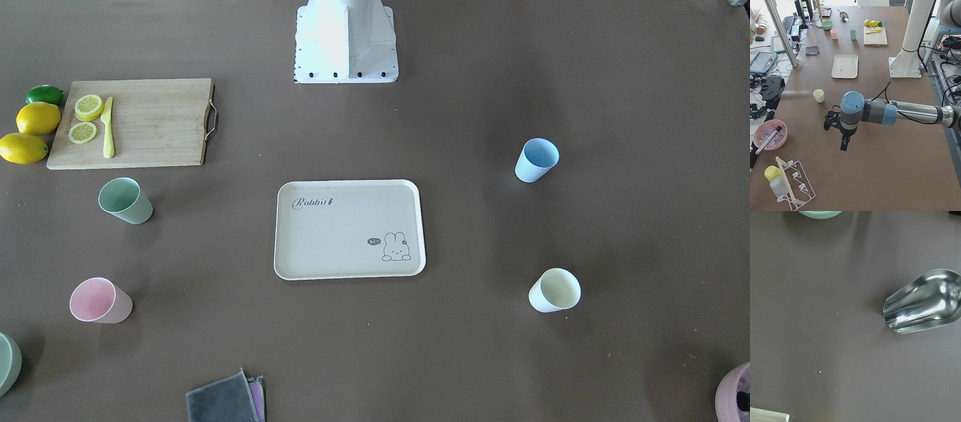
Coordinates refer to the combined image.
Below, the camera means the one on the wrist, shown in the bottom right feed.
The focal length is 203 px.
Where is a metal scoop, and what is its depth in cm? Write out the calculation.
Pixel: (928, 300)
Edges: (936, 269), (947, 324)
Apparent span = √((947 - 936)² + (324 - 269)²) = 56 px
Actual span ≈ 9.8 cm
Depth = focal length × actual span / apparent span = 203 × 9.8 / 56 = 35.5 cm
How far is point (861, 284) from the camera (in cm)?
38.7
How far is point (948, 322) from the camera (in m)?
0.36
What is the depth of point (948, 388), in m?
0.38
